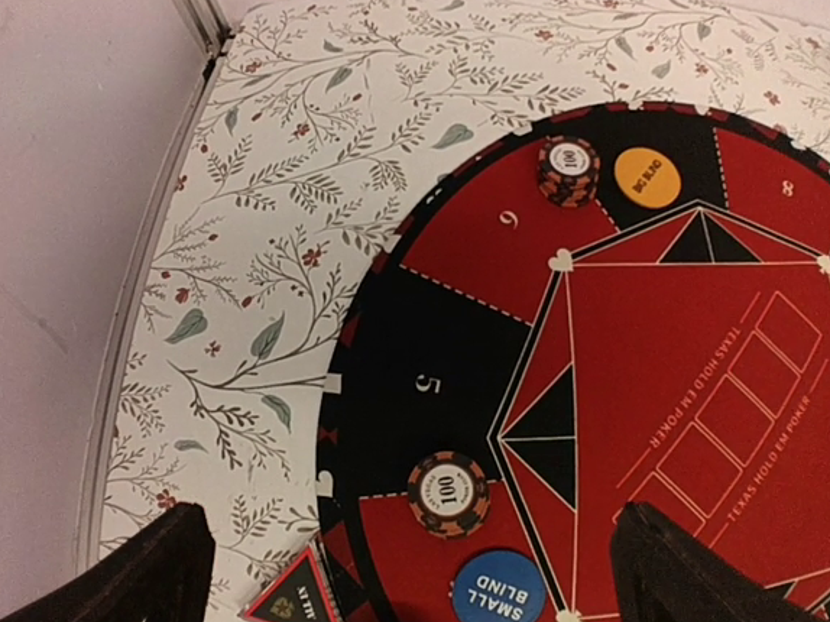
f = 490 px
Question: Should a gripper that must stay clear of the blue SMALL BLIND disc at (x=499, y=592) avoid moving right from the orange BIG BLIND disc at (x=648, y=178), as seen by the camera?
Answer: no

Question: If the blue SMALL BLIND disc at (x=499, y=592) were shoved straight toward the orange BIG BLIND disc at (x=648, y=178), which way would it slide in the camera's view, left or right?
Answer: right

